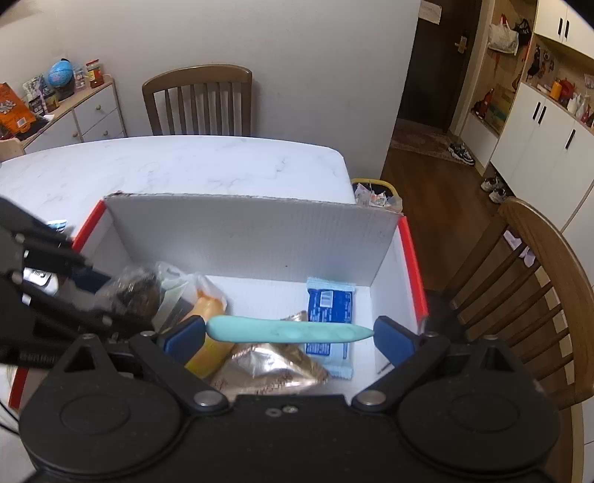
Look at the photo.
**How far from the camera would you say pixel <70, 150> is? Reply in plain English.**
It's about 47.3 cm away.

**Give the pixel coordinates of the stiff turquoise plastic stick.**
<289, 331>

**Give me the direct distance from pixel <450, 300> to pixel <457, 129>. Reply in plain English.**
approx 231.2 cm

